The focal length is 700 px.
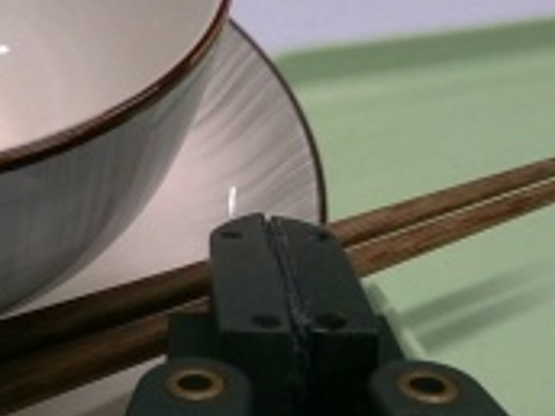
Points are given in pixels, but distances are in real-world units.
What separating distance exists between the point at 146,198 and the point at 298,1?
0.594ft

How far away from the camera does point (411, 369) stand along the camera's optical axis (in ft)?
0.250

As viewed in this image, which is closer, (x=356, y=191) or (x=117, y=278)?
(x=117, y=278)

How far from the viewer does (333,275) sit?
0.299 feet

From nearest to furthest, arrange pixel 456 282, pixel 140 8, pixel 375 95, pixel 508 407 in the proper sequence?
pixel 140 8 < pixel 508 407 < pixel 456 282 < pixel 375 95

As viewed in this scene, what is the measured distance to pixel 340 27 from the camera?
0.260 meters

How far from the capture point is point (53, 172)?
81 millimetres

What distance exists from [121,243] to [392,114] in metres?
0.106

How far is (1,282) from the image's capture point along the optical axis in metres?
0.092

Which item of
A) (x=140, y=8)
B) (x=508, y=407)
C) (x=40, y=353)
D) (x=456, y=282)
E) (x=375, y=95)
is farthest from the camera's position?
(x=375, y=95)

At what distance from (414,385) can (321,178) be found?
3.03 inches

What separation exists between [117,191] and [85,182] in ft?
0.034

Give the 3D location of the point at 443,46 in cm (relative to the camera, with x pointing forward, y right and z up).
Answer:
(24.8, 5.5, 5.4)

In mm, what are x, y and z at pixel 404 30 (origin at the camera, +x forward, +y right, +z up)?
(270, 46, 64)

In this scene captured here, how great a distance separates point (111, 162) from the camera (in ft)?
0.296

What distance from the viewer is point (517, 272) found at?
0.634 ft

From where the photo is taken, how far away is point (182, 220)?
16.2 centimetres

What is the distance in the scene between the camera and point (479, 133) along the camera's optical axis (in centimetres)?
23.2

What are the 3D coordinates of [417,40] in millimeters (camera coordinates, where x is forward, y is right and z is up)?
(241, 45, 54)

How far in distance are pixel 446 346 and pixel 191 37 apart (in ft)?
0.316

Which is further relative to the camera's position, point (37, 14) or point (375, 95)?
point (375, 95)

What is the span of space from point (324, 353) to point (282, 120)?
0.305 feet

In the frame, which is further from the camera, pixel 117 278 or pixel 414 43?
pixel 414 43
